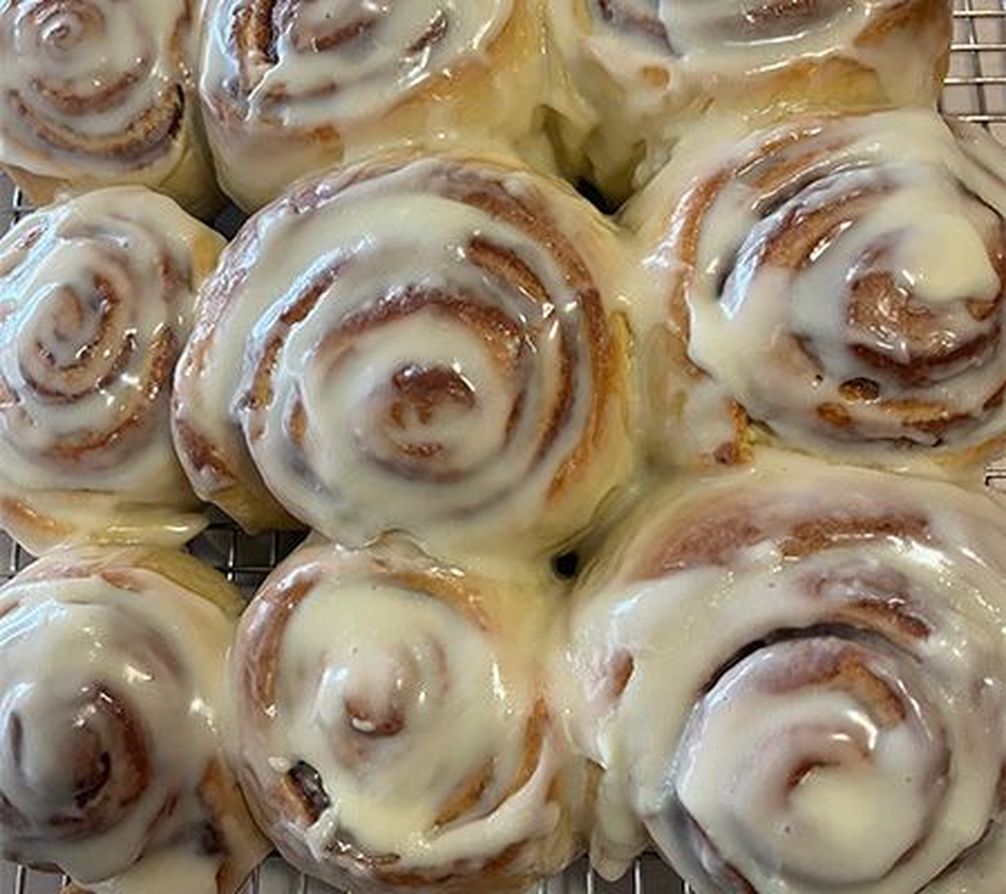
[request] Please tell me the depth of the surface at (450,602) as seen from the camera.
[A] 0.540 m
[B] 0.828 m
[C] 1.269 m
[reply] [A]
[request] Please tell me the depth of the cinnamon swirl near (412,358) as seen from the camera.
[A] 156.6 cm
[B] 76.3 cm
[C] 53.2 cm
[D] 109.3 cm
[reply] [C]
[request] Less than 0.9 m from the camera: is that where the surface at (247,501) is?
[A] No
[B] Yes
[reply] [B]
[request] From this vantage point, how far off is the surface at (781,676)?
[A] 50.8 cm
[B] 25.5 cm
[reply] [A]
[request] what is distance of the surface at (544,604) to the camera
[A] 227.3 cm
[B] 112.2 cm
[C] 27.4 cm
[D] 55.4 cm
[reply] [D]
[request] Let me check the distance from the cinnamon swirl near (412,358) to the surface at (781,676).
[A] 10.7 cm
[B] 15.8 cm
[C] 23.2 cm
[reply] [A]
